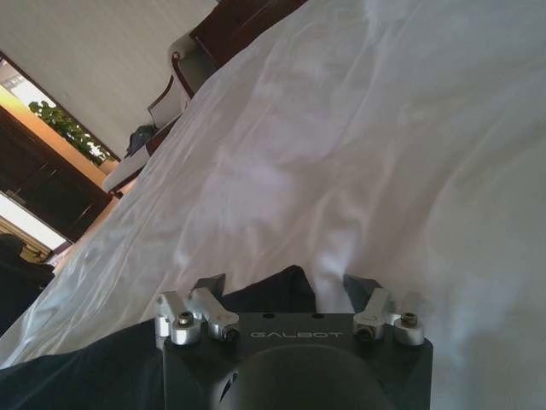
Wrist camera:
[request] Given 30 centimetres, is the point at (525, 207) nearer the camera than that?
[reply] Yep.
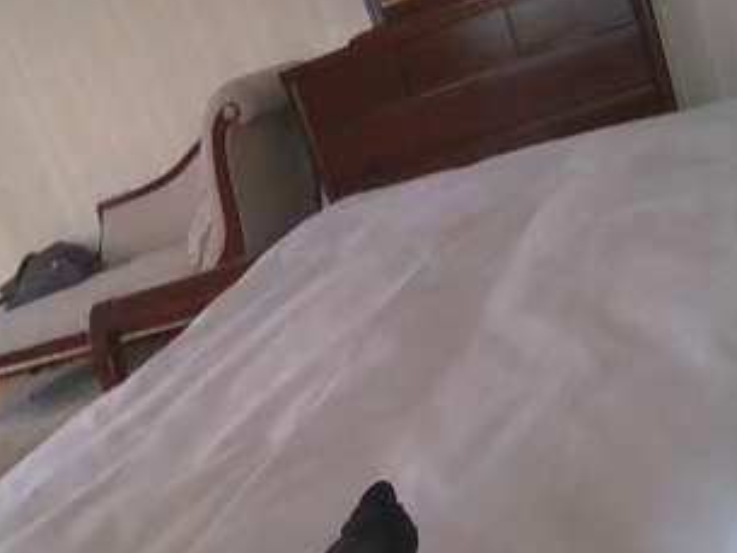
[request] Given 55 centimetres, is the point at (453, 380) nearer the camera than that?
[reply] Nope.
